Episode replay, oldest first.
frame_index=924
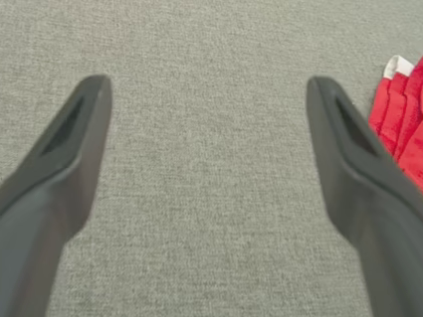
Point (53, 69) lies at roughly 22.8 cm from the camera.
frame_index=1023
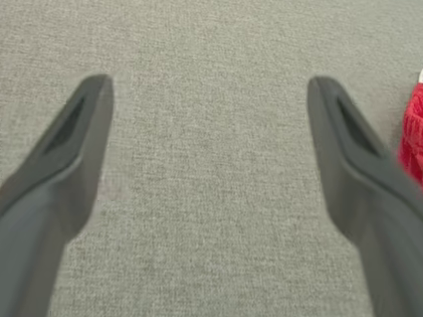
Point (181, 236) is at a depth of 21.0 cm.
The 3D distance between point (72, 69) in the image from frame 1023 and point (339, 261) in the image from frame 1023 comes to 15.5 cm.
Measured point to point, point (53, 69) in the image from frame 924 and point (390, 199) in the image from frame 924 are 18.9 cm apart.
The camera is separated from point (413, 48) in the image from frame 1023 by 35.0 cm.
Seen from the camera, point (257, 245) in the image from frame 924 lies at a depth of 21.2 cm.
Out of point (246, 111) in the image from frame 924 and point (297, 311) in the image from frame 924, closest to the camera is point (297, 311) in the image from frame 924.
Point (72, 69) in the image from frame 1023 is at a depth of 24.4 cm.
